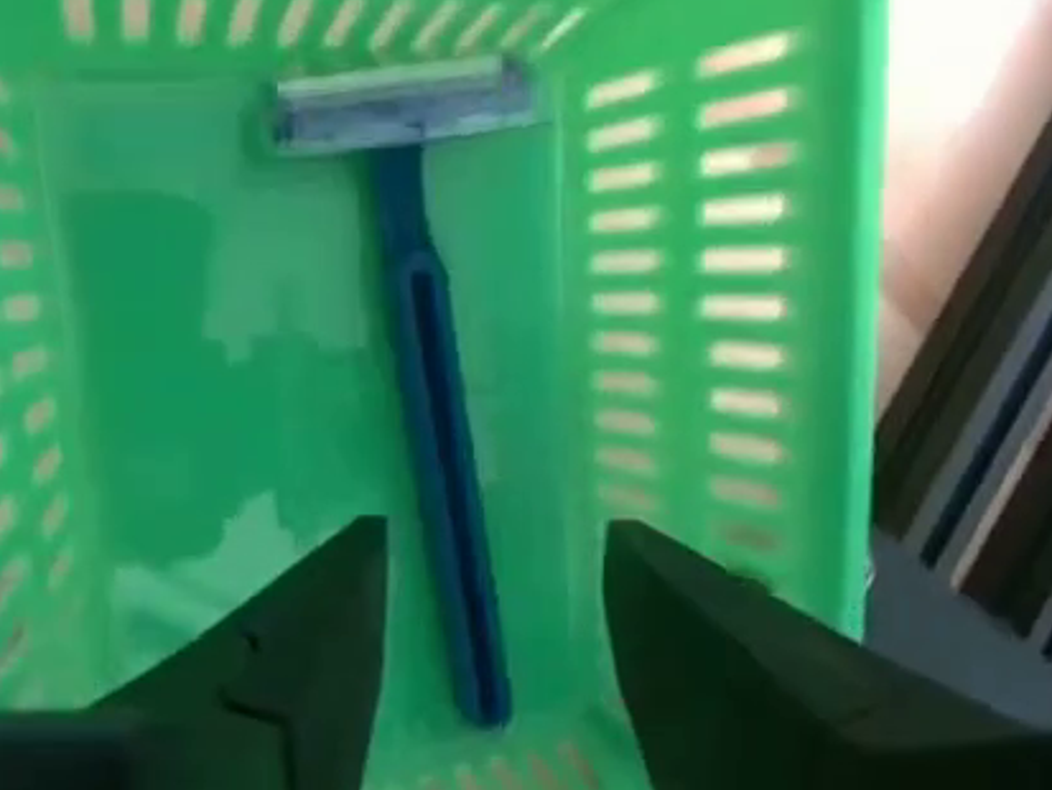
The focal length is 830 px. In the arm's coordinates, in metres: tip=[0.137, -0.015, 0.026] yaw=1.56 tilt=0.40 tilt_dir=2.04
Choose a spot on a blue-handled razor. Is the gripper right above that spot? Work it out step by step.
Blue-handled razor: at (421, 380)
Where the gripper would land: (442, 490)
Gap right in the image ≈ -0.003 m
Gap up in the image ≈ 0.019 m
Image right, in the arm's axes = (cos(yaw), sin(yaw)) = (cos(1.56), sin(1.56)) = (0.011, 1.000)
Image up, in the arm's axes = (-sin(yaw), cos(yaw)) = (-1.000, 0.011)
Move = gap right × image right + gap up × image up = -0.003 × (0.011, 1.000) + 0.019 × (-1.000, 0.011) = (-0.019, -0.003) m
Goal = tip + move = (0.137, -0.015) + (-0.019, -0.003) = (0.118, -0.018) m
Distance to move = √((-0.019)² + (-0.003)²) = 0.019 m
Lined up (within 0.02 m)? 0.019 < 0.02, so yes
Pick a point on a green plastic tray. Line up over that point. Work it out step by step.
Green plastic tray: at (314, 327)
Where the gripper would land: (442, 490)
Gap right in the image ≈ -0.018 m
Gap up in the image ≈ 0.027 m
Image right, in the arm's axes = (cos(yaw), sin(yaw)) = (cos(1.56), sin(1.56)) = (0.011, 1.000)
Image up, in the arm's axes = (-sin(yaw), cos(yaw)) = (-1.000, 0.011)
Move = gap right × image right + gap up × image up = -0.018 × (0.011, 1.000) + 0.027 × (-1.000, 0.011) = (-0.027, -0.018) m
Goal = tip + move = (0.137, -0.015) + (-0.027, -0.018) = (0.110, -0.033) m
Distance to move = √((-0.027)² + (-0.018)²) = 0.032 m
Already lined up (within 0.02 m)? 0.032 ≥ 0.02, so no
